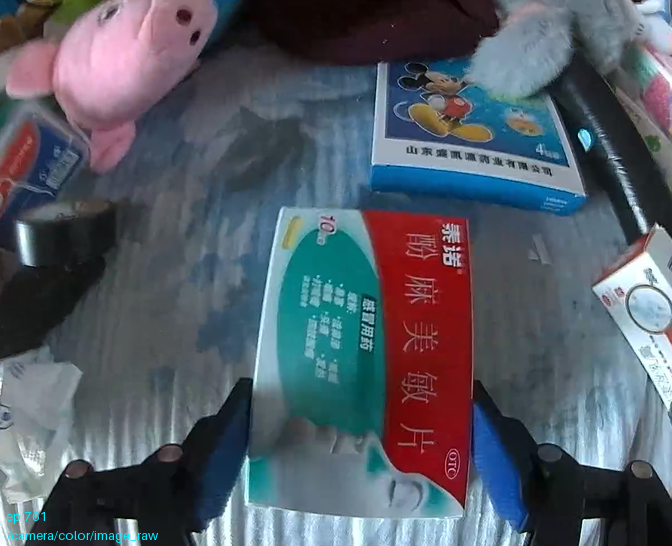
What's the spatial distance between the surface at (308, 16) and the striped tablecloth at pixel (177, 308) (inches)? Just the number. 7.0
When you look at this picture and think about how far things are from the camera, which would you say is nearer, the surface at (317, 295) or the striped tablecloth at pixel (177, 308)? surface at (317, 295)
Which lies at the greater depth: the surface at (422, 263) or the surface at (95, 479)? surface at (422, 263)
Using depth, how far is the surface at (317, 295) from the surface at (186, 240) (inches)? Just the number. 2.9
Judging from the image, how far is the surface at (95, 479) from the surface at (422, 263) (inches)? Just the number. 4.7
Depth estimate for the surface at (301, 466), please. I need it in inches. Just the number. 3.6
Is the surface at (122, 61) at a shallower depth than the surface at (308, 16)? Yes
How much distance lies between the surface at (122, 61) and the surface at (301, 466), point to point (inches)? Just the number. 6.8
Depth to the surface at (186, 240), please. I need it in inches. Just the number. 5.8
